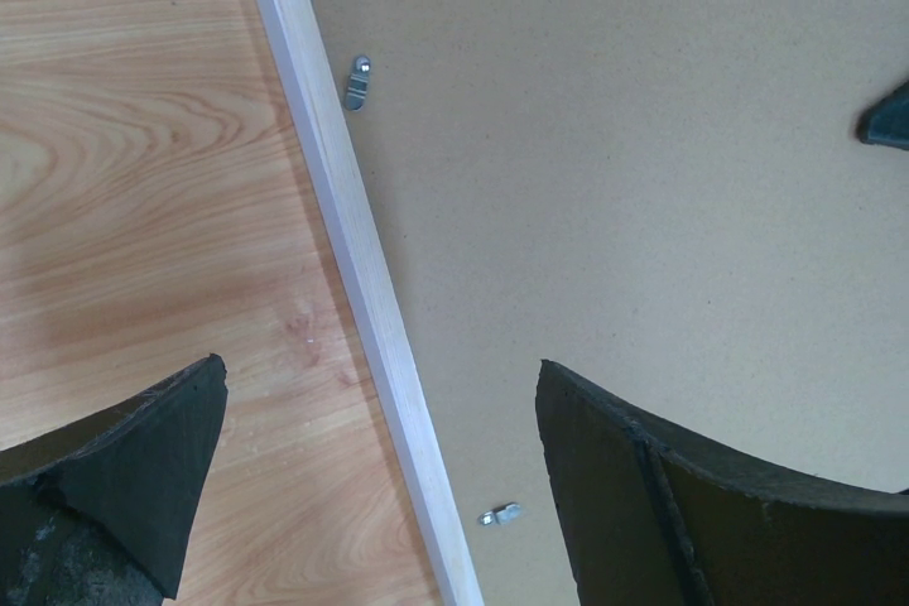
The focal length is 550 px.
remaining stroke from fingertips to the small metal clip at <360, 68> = 5.9 inches
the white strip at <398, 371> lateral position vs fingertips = right 0.3 inches
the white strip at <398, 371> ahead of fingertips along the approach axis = 2.3 inches
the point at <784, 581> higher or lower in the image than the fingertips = lower
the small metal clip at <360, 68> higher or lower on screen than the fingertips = higher
